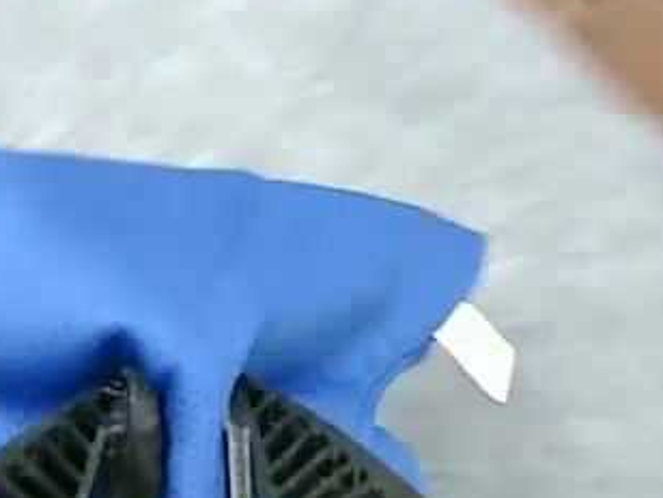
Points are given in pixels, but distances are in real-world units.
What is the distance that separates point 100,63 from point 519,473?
0.214m

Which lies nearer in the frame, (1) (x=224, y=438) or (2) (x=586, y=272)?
(1) (x=224, y=438)

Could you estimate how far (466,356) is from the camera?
0.363m

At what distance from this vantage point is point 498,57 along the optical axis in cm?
41.4

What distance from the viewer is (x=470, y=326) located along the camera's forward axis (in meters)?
0.367

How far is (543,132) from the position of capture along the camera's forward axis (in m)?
0.406

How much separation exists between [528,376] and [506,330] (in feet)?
0.058

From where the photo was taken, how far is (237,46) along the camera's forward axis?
1.264 feet

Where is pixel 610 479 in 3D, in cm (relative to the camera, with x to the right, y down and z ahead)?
(9.7, 8.0, 35.8)

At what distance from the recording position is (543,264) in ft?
1.259

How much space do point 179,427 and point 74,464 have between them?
1.8 centimetres

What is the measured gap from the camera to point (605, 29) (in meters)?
1.106

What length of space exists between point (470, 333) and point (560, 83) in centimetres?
11.9

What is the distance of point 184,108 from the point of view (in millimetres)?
370

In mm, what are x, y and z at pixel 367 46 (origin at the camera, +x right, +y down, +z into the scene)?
(14, -82, 400)

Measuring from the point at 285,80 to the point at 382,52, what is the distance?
4.4cm

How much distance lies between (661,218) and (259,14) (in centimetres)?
17.8

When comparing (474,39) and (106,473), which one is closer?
(106,473)

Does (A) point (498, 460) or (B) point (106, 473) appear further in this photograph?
(A) point (498, 460)

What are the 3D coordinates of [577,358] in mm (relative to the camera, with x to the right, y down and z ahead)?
(89, 40, 373)

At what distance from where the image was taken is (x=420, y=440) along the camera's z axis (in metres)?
0.347
